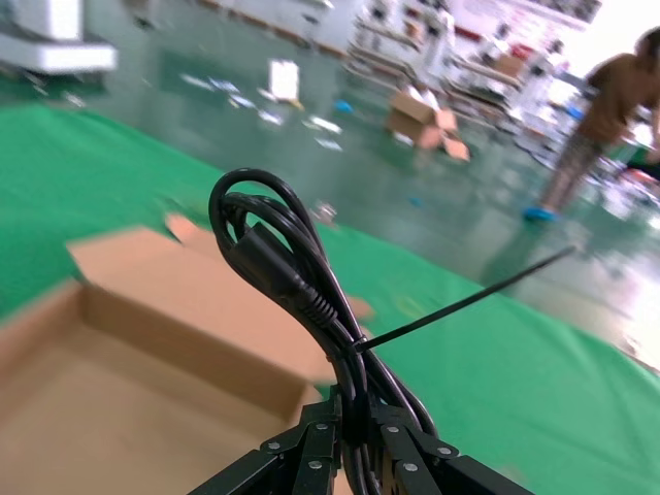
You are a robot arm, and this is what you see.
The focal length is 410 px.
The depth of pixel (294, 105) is 403.2 cm.
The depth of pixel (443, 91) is 600.6 cm.
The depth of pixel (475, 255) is 271.4 cm.
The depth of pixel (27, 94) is 231.9 cm.
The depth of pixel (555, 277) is 293.7 cm.
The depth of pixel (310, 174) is 284.3 cm.
